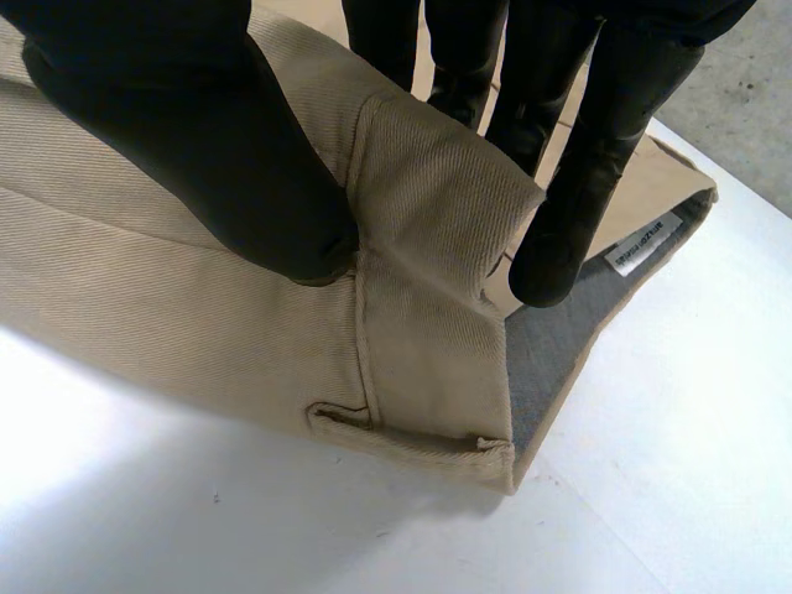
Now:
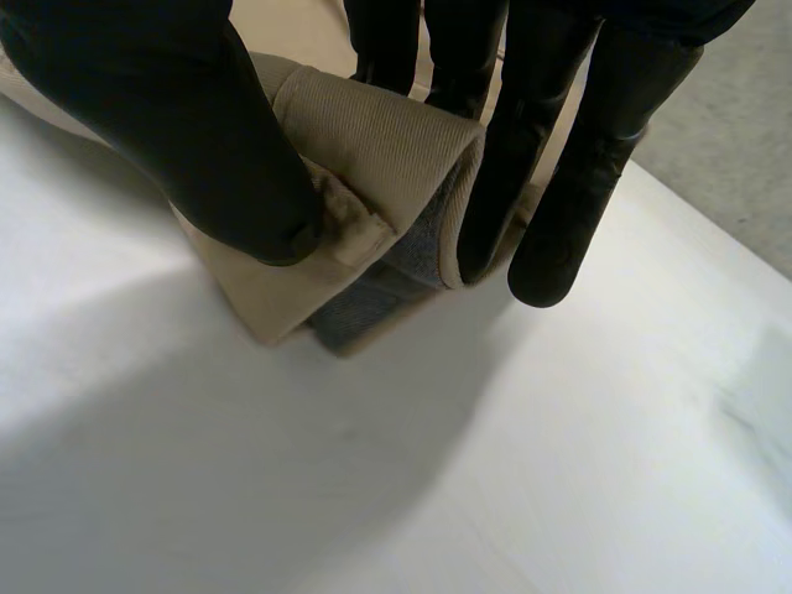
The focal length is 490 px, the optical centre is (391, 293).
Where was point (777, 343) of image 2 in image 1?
out of view
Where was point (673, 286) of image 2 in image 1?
[777, 325]
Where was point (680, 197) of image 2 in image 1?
[785, 214]
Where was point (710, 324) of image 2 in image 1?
out of view
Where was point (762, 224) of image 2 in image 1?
out of view
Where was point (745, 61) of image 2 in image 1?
out of view
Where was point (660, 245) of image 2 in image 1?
[764, 279]
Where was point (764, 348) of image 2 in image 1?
out of view
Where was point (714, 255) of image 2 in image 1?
out of view
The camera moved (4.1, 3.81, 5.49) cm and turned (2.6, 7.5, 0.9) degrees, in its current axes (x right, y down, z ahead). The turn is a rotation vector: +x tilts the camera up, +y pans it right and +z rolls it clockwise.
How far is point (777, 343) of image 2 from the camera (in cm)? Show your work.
In image 1: out of view, so can't triangulate
Depth by eye ≈ 33.0 cm
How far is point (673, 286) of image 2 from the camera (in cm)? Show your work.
In image 1: (777, 325)
Lens distortion: small
Without the rotation = (777, 325) rotated by (-2.6, -7.5, -0.9) degrees = (684, 339)
Shift in y = 339 - 286 = 53 px
Pixels from centre = 339 - 293 = 46 px
Depth = (focal length × move down - pixels from centre × move ahead) / shift = (490 × 3.81 - 46 × 5.49) / 53 = (1866.9 - 252.54) / 53 = 1614.36 / 53 = 30.5 cm
